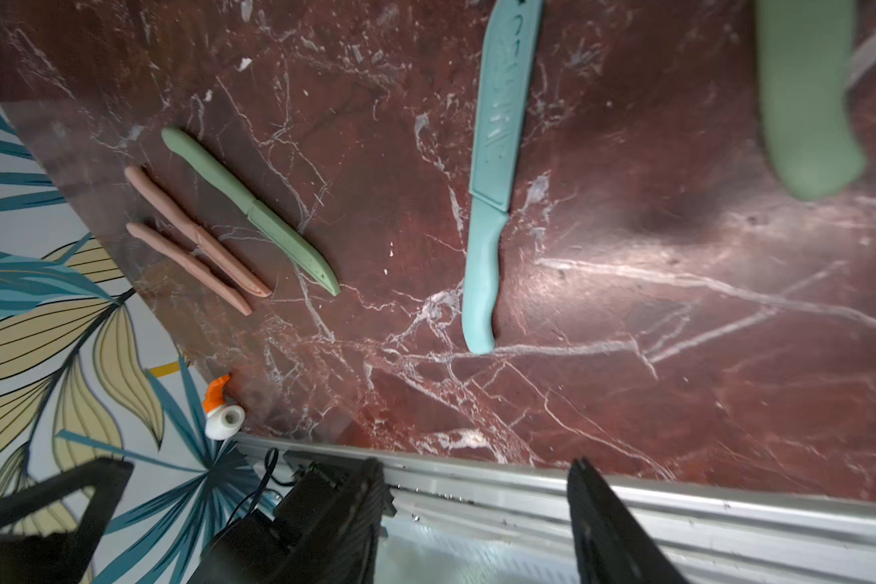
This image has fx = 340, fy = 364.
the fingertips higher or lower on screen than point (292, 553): higher
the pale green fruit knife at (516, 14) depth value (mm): 121
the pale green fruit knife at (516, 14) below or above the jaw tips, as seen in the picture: above
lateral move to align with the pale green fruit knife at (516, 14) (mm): 15 right
